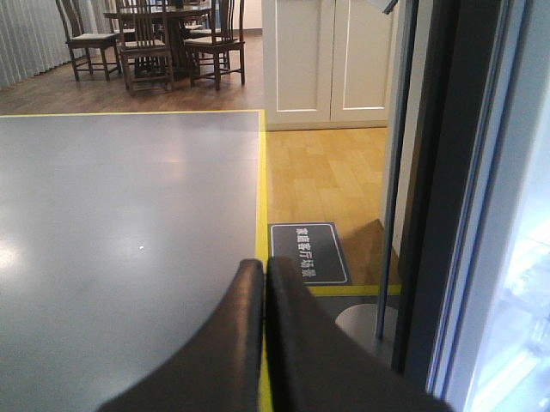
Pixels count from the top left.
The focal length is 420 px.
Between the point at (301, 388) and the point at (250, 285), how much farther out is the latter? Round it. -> Just about 4 cm.
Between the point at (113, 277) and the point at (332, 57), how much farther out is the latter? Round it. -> Just about 141 cm.
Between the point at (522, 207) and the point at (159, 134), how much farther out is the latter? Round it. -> Just about 273 cm.
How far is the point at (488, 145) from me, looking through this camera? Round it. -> 39 cm, roughly.
